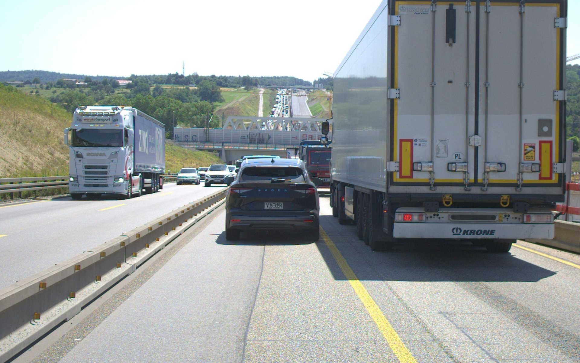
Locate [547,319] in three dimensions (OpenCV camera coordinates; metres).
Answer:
(2.54, 1.38, 10.15)

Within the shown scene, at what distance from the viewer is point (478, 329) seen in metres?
9.63

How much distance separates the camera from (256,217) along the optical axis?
61.7 feet

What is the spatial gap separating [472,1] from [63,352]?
27.9 ft

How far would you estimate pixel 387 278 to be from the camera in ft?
44.5

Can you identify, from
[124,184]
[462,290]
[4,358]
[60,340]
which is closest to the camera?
[4,358]

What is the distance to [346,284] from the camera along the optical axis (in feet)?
42.5

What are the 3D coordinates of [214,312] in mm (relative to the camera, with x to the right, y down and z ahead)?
(-751, 1347, 10481)

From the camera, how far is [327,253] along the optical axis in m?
17.3

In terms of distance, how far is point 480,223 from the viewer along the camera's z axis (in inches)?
580

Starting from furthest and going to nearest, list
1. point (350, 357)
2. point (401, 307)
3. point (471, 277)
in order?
point (471, 277), point (401, 307), point (350, 357)

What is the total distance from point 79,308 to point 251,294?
8.44ft

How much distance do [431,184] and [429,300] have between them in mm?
5392

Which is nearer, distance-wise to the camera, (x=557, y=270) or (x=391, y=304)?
(x=391, y=304)

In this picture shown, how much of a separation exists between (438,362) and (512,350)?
899mm

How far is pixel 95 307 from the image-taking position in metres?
10.7

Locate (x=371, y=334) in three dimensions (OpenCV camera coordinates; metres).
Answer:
(0.74, 1.38, 9.20)

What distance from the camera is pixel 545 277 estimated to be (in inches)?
550

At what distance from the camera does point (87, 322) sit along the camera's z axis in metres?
9.68

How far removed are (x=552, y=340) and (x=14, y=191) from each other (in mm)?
33587

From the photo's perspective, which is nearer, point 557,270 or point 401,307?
point 401,307

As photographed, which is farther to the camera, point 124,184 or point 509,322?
point 124,184

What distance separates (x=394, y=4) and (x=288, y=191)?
4925mm
